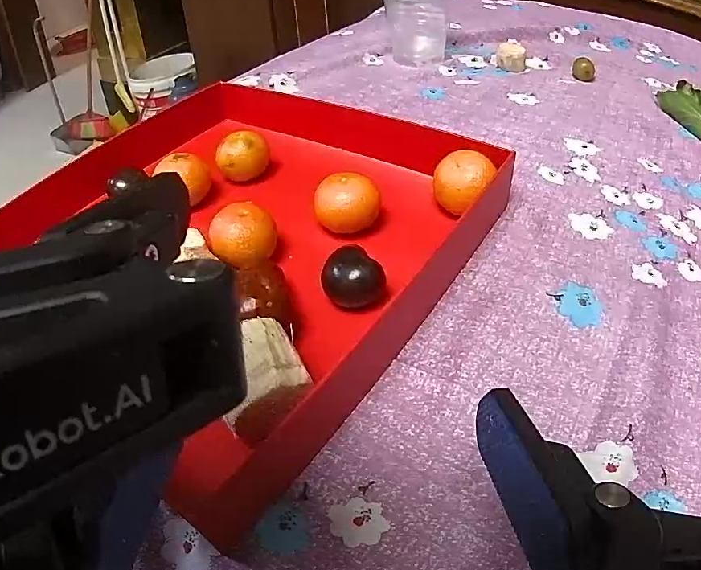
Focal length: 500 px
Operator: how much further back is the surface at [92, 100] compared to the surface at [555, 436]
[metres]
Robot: 1.890 m
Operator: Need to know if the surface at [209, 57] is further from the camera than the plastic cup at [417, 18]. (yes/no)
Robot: yes
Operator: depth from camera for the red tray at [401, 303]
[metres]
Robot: 0.184 m
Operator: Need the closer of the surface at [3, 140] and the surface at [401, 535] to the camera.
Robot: the surface at [401, 535]
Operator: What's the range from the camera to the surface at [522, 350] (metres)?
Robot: 0.199 m
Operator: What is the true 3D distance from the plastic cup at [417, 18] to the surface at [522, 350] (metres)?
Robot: 0.345 m
